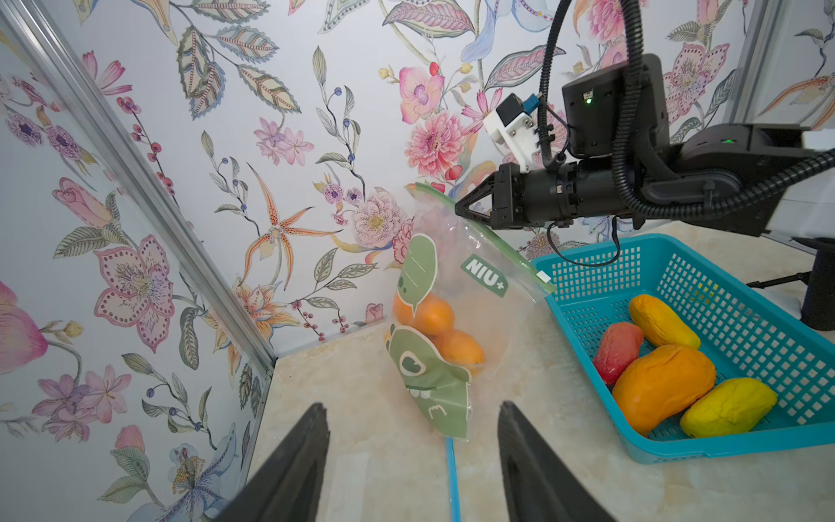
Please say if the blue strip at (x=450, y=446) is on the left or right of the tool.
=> right
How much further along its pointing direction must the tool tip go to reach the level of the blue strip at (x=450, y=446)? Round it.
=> 21 cm
